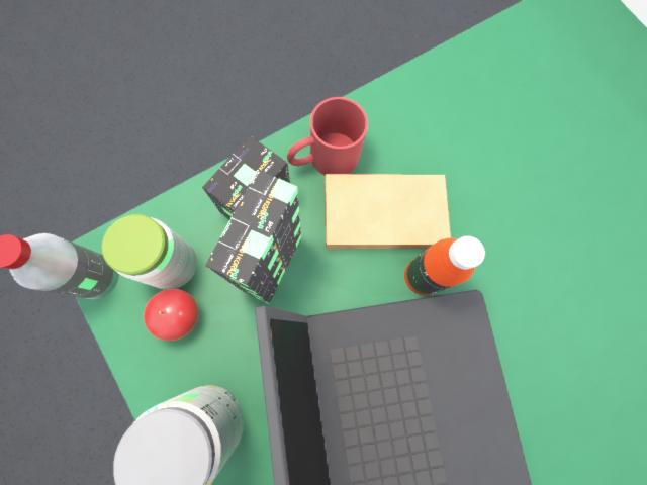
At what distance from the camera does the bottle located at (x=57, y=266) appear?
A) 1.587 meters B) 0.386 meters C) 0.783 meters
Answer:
B
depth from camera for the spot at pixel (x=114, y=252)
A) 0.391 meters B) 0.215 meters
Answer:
A
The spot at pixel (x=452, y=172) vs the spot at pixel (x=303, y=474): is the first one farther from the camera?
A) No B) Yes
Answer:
B
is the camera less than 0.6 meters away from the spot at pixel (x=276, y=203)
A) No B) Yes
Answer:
B
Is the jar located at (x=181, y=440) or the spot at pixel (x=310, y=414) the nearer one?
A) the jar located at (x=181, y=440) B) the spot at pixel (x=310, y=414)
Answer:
A
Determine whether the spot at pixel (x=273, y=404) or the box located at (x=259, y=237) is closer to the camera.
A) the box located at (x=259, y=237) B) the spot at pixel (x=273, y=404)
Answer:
B
